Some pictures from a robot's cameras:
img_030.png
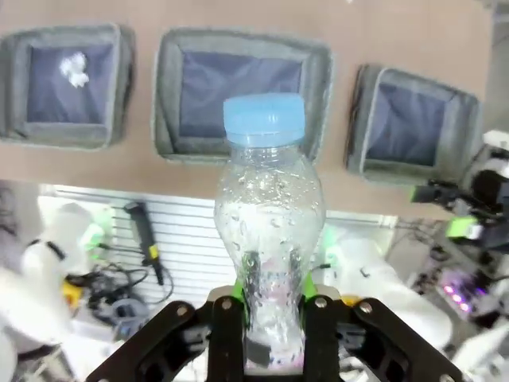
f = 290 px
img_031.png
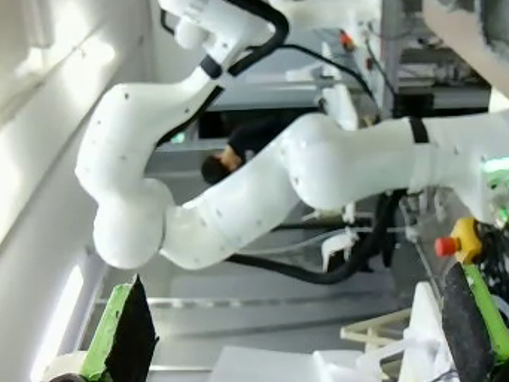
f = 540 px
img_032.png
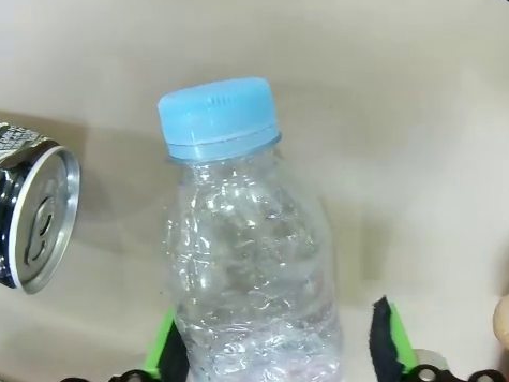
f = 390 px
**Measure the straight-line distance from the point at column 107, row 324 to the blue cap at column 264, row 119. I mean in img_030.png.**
I'd say 1.023m.

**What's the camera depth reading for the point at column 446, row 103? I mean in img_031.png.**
Roughly 1.991m from the viewpoint.

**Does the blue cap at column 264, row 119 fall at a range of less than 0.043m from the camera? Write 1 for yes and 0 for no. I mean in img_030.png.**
0

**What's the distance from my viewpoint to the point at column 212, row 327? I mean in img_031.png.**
Estimated at 3.797m.

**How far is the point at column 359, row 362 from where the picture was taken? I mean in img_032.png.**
Its depth is about 0.172m.

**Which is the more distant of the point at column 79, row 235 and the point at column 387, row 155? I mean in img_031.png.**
The point at column 79, row 235 is the more distant one.

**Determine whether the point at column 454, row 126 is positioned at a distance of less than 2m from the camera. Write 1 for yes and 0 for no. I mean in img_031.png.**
1

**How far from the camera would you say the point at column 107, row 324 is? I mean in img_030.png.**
0.833m, roughly.

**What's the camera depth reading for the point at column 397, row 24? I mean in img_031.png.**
1.705m or so.

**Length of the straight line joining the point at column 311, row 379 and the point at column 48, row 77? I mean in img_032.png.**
The distance is about 0.142m.

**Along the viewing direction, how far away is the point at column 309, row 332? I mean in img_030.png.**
I'd estimate 0.092m.

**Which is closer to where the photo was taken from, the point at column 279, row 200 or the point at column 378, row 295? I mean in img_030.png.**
The point at column 279, row 200 is the nearer one.

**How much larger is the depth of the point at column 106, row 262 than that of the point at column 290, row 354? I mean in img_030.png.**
0.593m, approximately.

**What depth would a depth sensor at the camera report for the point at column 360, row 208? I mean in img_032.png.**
0.143m.

